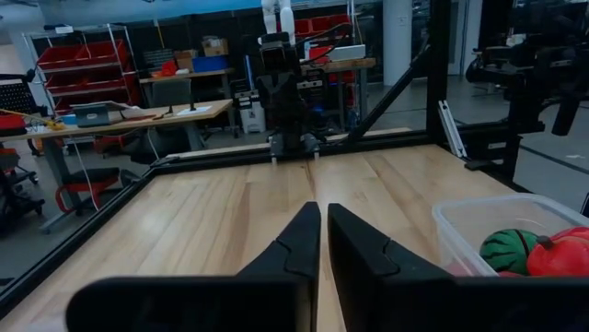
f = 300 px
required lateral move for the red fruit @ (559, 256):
right
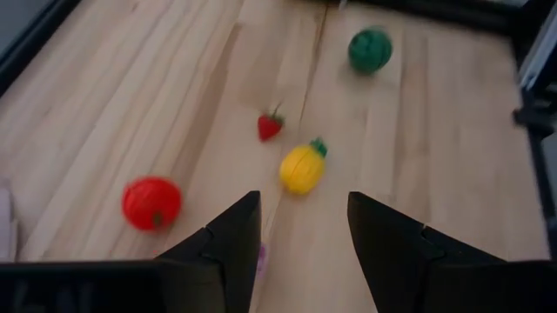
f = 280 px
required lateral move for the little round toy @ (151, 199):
left
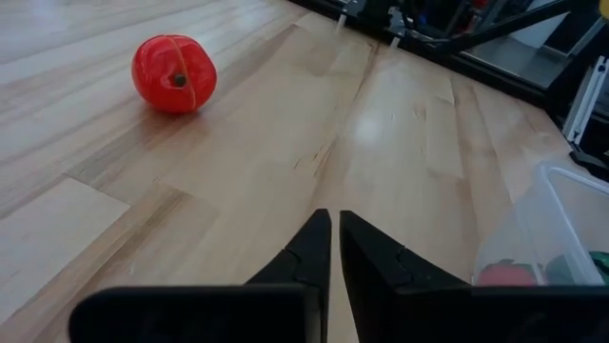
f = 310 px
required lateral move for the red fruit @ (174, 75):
left
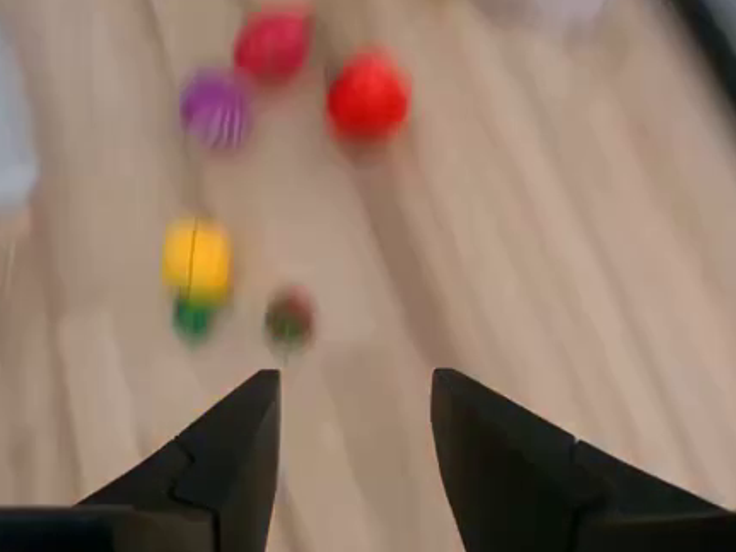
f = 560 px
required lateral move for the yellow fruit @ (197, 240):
left
